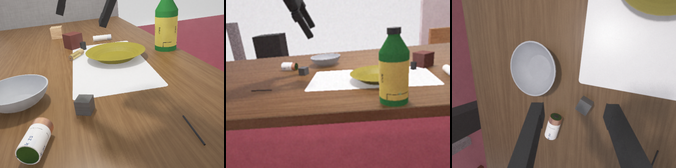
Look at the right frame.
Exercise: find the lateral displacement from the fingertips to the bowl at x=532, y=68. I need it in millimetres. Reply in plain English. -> About 97 millimeters to the left.
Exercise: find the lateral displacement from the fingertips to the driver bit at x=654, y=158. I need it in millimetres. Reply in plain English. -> About 173 millimeters to the right.
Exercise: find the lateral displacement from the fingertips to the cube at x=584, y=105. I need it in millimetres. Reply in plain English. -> About 31 millimeters to the right.
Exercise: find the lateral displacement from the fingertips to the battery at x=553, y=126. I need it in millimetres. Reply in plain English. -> About 39 millimeters to the left.
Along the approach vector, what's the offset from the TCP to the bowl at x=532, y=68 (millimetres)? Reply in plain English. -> 197 millimeters from the fingertips.
